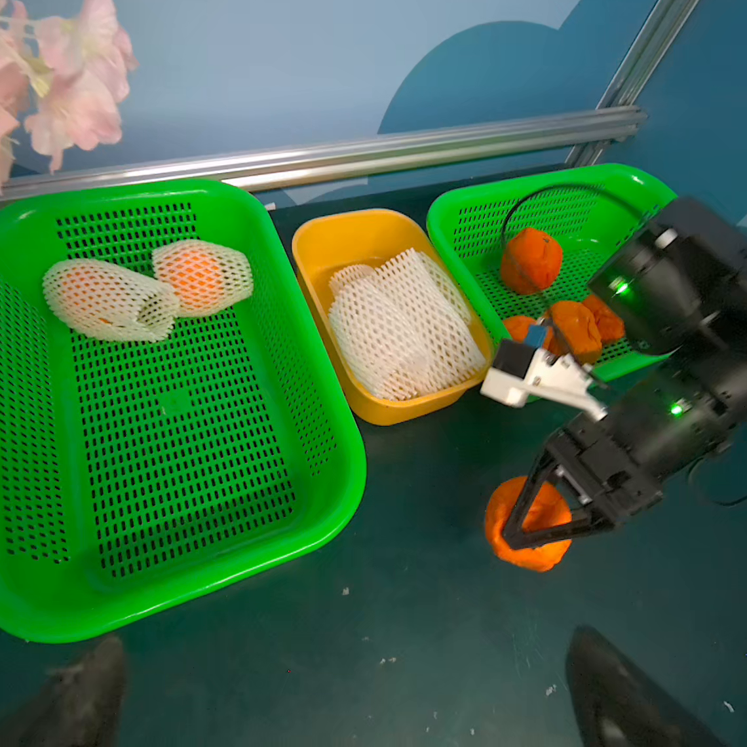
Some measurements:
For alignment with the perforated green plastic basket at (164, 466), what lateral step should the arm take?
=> It comes to 16.5 cm to the left.
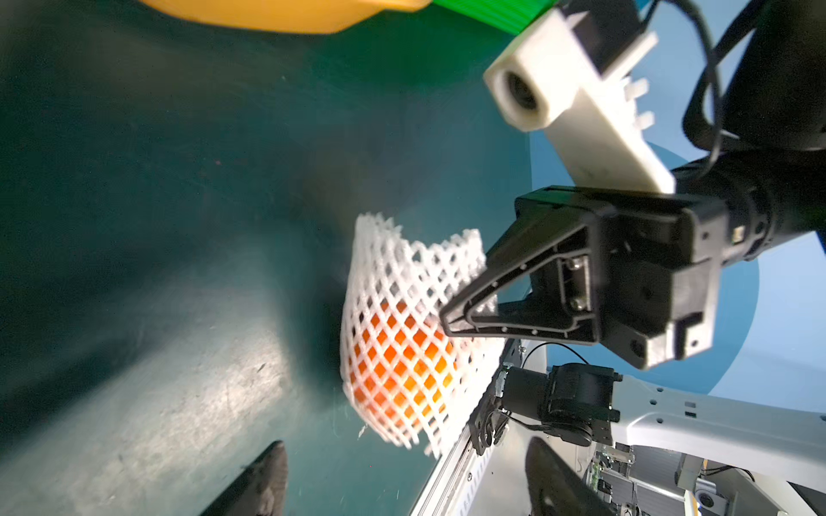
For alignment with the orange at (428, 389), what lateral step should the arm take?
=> It comes to 1.1 cm to the right.
